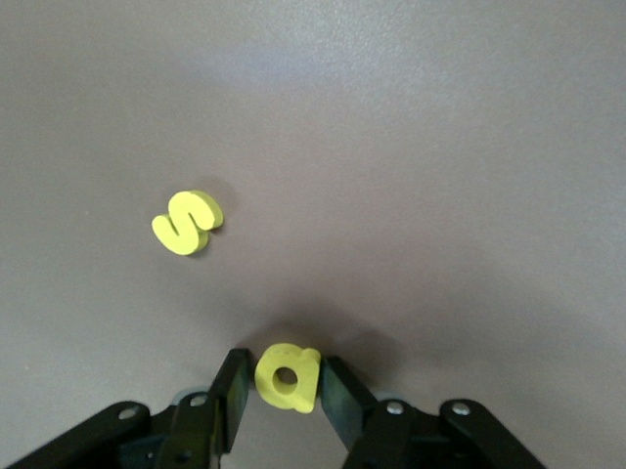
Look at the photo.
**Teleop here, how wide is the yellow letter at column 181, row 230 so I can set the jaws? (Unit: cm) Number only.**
2.6

